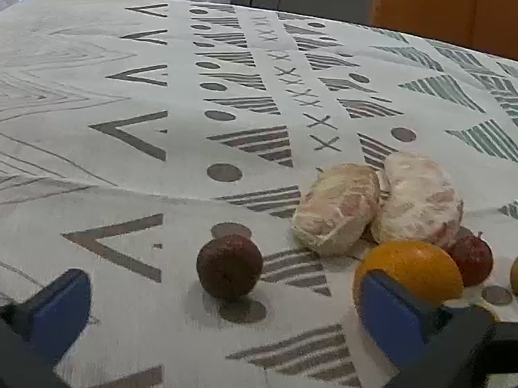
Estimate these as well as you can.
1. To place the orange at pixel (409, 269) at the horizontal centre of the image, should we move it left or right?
Left.
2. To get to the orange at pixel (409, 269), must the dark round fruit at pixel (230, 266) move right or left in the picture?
Right.
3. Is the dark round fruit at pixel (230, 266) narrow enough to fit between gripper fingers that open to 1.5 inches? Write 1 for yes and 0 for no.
1
